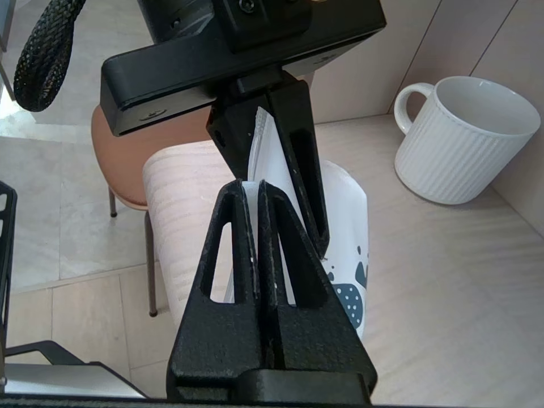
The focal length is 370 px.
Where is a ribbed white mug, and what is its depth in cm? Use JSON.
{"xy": [483, 136], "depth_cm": 30.0}
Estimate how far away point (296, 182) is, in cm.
13.6
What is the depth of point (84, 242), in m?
1.224
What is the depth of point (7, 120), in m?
1.656
